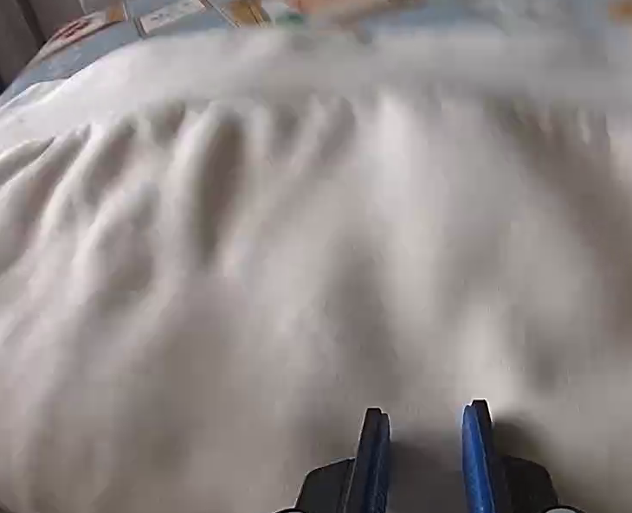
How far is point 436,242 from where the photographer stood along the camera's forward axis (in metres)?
0.16

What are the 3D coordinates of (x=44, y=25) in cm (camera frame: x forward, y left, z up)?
(154.4, 96.5, 78.8)

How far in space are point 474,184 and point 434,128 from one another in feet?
0.10

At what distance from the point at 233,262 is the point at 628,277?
0.410 feet

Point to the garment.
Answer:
(392, 260)

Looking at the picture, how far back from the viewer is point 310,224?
0.18 m

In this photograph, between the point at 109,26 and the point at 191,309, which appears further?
the point at 109,26

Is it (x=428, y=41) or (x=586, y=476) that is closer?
(x=586, y=476)

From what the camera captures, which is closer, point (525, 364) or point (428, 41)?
point (525, 364)

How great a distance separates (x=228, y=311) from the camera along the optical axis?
0.527 ft

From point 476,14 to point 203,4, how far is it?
249mm

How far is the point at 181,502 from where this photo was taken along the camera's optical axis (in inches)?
4.76

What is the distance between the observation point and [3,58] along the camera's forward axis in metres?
1.29

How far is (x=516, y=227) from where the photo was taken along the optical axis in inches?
6.14

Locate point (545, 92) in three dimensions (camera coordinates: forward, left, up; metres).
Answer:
(0.209, -0.096, 0.073)

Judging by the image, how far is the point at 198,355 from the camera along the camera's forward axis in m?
0.15

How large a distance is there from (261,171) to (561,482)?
14.8cm

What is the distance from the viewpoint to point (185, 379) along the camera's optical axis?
0.480 ft
